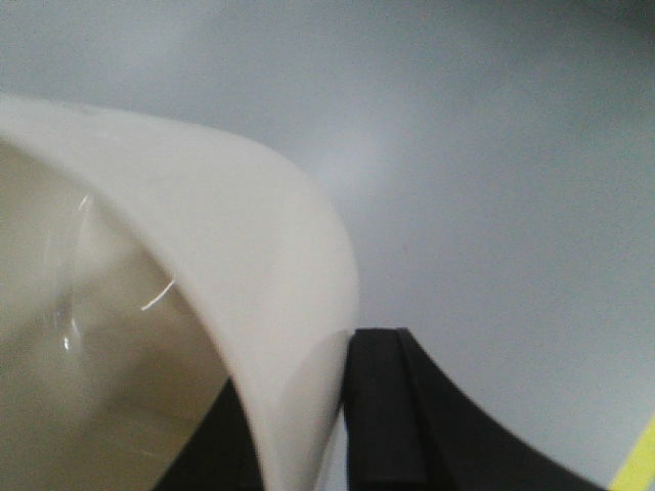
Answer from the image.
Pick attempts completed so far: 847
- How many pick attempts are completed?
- So far, 847 pick attempts have been completed.
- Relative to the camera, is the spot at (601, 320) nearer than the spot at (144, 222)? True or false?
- False.
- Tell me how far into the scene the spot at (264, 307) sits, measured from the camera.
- 0.122m.
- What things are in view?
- Pale curved object, black gripper parts, grey surface, yellow strip
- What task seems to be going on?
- Holding or grasping a pale, rounded object
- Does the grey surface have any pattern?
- No, it looks plain and smooth, with a soft pale glow on it.
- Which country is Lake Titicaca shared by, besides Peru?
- Lake Titicaca is shared by Peru and Bolivia.
